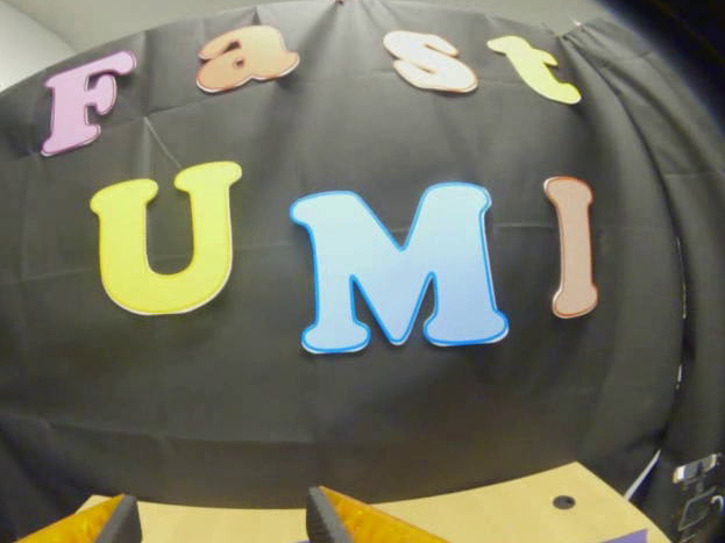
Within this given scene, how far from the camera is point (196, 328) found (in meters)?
0.696

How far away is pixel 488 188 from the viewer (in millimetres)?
741

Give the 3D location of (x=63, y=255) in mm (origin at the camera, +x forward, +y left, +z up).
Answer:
(720, 740, 79)

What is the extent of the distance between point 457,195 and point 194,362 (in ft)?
2.168

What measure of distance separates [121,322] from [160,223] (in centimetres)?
27.8

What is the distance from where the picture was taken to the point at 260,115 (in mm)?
800

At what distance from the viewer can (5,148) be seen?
0.749m

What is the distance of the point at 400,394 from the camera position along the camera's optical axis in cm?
67.6

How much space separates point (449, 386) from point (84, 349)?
0.833 metres

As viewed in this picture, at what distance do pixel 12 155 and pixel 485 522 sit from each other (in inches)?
67.90

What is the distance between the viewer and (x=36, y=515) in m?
0.584

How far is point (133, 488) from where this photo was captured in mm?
615

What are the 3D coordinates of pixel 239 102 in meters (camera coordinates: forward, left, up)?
(0.804, 0.256, 0.485)

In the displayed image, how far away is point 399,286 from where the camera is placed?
69.0 centimetres

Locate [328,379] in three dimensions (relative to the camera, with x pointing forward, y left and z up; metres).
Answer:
(0.670, 0.057, -0.228)

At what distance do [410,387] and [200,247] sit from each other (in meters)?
0.540

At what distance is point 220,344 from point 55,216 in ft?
2.075

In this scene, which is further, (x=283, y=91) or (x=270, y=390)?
(x=283, y=91)

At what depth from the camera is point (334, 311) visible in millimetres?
688
